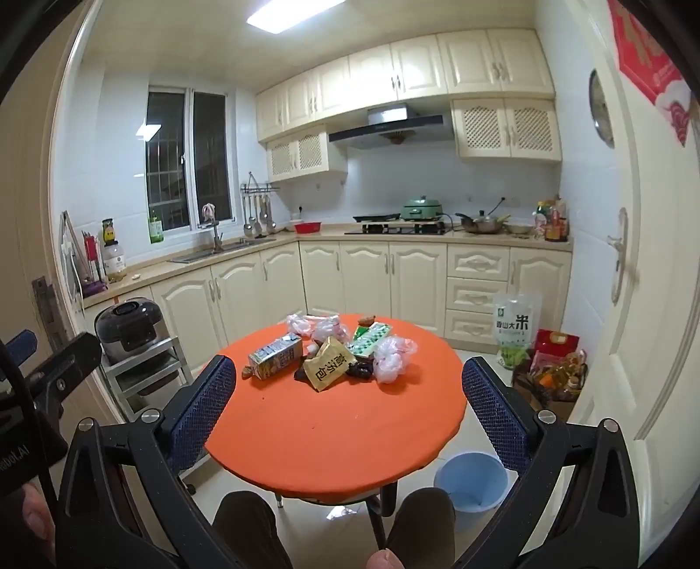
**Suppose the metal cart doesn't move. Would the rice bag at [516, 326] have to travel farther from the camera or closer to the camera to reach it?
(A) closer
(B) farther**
(A)

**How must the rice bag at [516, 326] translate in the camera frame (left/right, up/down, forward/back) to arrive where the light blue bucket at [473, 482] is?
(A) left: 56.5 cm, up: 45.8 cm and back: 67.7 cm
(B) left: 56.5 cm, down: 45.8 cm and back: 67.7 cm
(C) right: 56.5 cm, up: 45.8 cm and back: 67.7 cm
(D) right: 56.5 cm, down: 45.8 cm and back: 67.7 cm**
(B)

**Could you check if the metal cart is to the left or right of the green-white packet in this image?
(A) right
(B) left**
(B)

